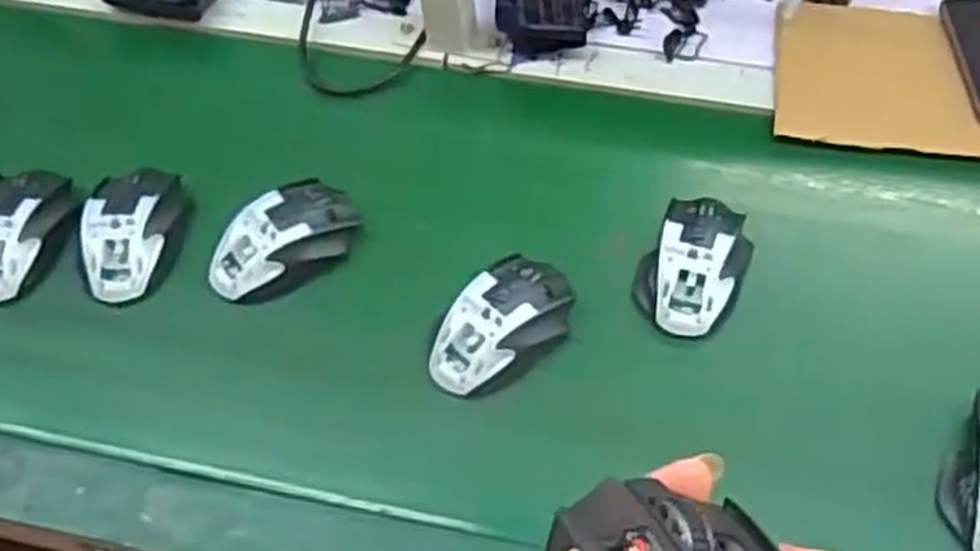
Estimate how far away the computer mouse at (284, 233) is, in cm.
76.1
